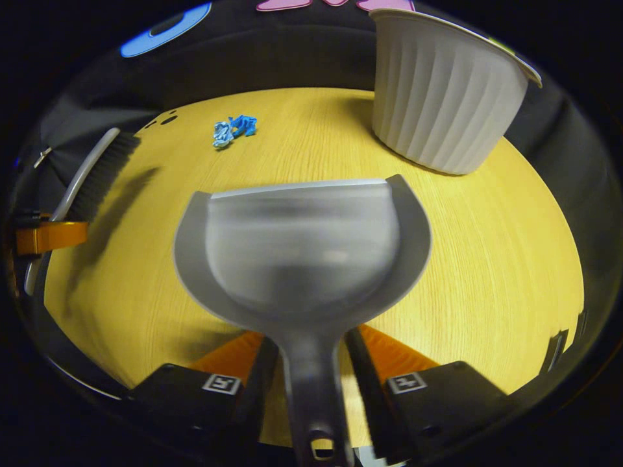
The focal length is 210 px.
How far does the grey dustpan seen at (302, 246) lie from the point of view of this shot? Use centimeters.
17.6 centimeters.

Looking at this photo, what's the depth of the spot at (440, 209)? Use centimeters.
19.5 centimeters.

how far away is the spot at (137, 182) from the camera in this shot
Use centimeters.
25.3 centimeters.

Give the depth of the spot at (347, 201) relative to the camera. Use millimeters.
187 millimeters.

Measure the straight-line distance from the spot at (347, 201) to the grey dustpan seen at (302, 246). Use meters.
0.062 meters.

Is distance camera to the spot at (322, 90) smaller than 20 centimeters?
Nope.

